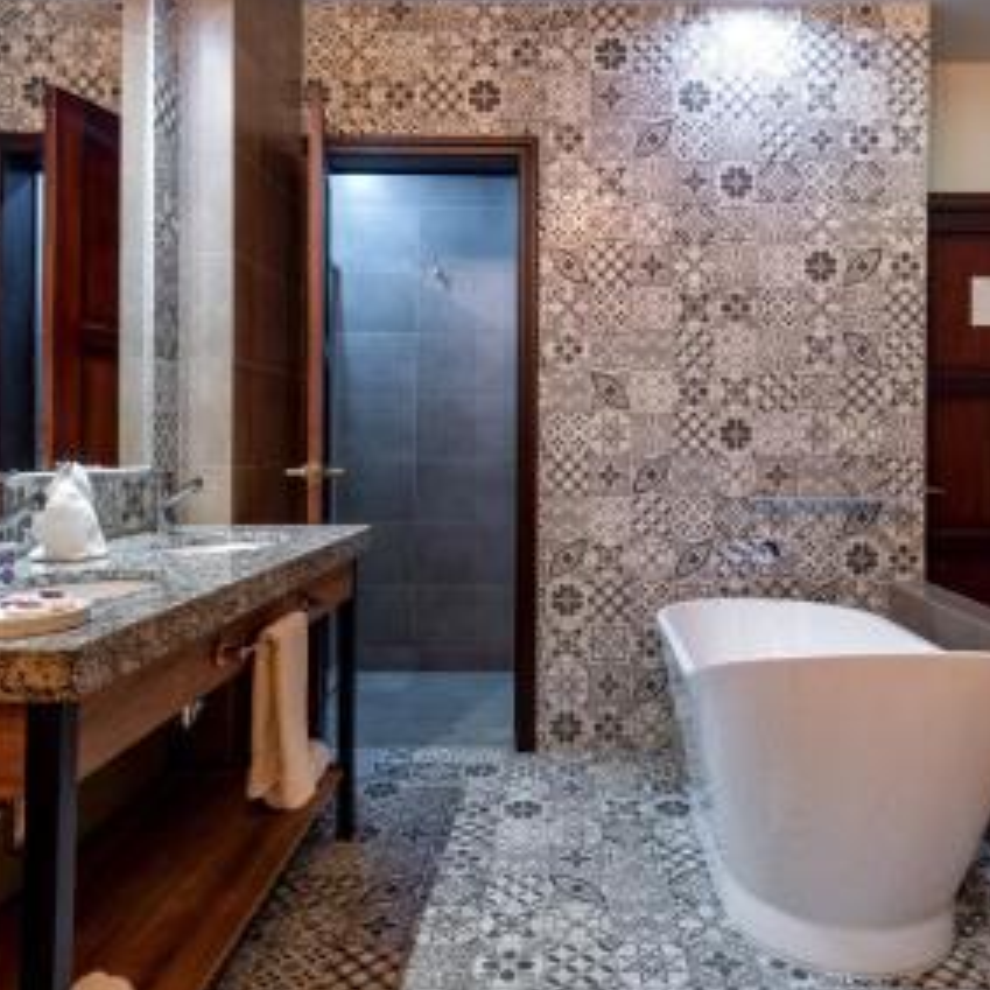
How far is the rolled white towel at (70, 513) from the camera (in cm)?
166.6
